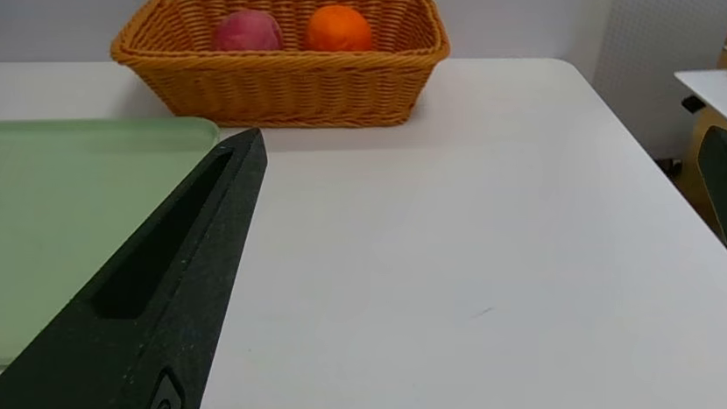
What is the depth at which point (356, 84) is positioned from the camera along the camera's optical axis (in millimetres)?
511

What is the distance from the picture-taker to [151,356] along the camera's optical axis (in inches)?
3.15

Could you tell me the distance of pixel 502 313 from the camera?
36.2 cm

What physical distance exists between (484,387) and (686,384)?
11.7 cm

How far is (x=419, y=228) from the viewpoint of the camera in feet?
1.423

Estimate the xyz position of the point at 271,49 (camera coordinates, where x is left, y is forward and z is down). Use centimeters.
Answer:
(9.0, 57.3, -15.4)

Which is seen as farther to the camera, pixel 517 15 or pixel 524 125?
pixel 517 15

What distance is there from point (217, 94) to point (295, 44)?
15.8cm

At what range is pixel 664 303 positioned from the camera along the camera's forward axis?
1.189ft

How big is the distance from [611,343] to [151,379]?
1.053 ft

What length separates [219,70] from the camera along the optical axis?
492 millimetres

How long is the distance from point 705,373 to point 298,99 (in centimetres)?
38.7

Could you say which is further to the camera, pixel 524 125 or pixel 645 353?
pixel 524 125

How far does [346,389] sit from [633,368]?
0.167 meters

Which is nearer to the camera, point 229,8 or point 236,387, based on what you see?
point 236,387

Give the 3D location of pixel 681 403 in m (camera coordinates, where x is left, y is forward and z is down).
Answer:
(-0.177, 0.303, 0.111)

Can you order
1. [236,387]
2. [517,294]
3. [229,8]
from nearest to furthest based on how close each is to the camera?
[236,387] < [517,294] < [229,8]

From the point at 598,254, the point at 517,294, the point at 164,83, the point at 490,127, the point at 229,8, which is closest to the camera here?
the point at 517,294

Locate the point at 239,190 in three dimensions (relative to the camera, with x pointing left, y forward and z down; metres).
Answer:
(0.023, 0.114, -0.003)

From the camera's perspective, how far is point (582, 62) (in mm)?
706

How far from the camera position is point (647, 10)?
1456 mm

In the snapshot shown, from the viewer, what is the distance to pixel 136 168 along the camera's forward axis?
0.498 metres

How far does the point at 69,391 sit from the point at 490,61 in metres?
0.687
